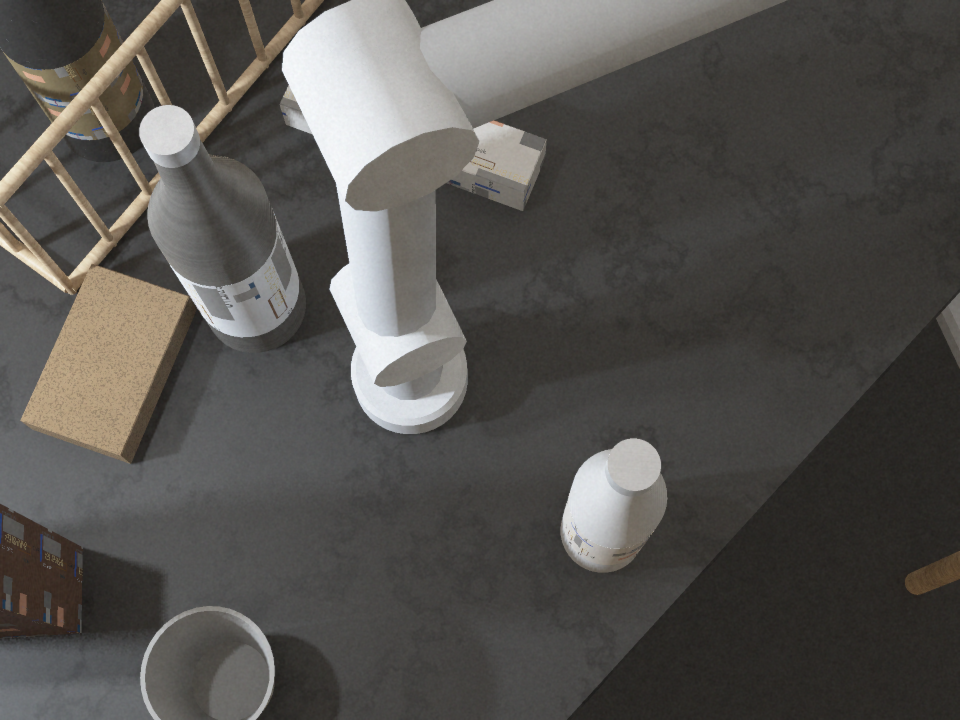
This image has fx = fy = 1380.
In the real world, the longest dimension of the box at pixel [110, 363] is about 13 centimeters.
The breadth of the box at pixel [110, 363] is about 8 centimeters.
